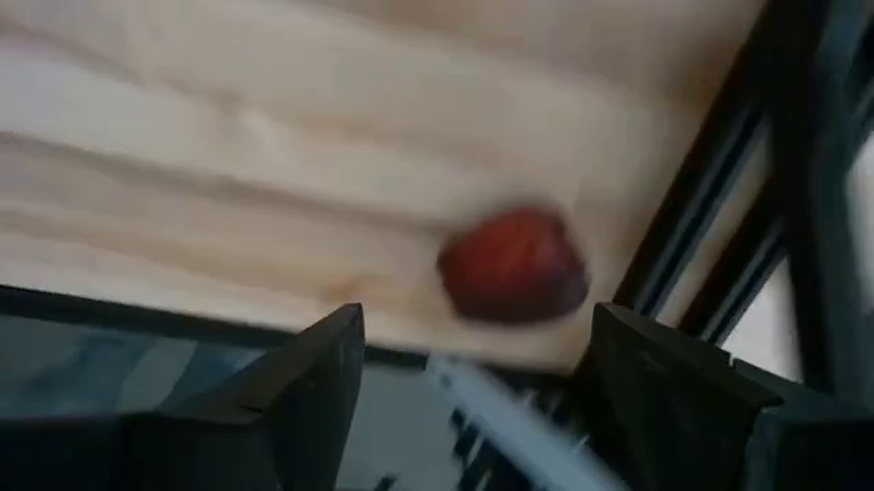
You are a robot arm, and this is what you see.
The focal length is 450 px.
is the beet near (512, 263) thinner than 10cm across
yes
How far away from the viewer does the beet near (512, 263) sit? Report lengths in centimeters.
23.1cm
